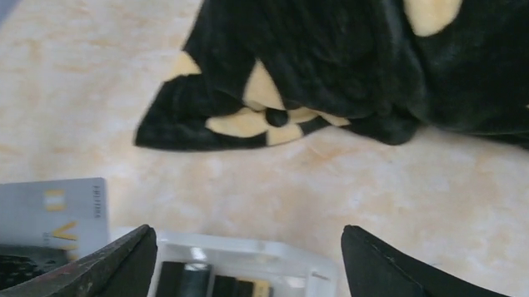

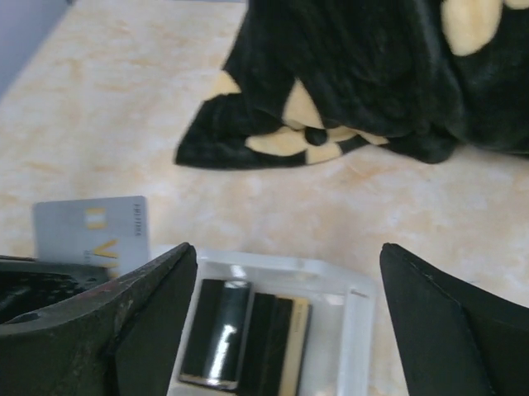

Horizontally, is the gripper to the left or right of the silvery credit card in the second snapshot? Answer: right
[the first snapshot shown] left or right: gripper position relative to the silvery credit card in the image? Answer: right
